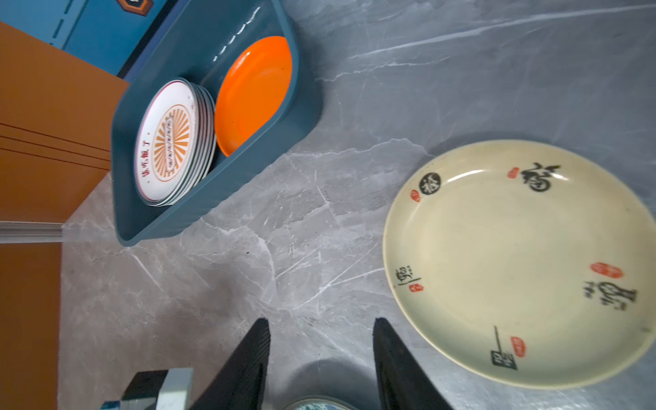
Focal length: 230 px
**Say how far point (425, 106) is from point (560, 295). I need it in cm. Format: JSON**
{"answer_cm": 16.2}

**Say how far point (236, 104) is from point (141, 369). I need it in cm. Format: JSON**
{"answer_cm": 43.6}

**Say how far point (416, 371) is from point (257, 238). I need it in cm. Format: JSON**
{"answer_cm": 25.1}

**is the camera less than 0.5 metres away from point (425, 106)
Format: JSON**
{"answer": true}

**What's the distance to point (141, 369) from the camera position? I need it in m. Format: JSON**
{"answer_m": 0.386}

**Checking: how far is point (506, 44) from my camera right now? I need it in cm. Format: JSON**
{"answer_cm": 18.4}

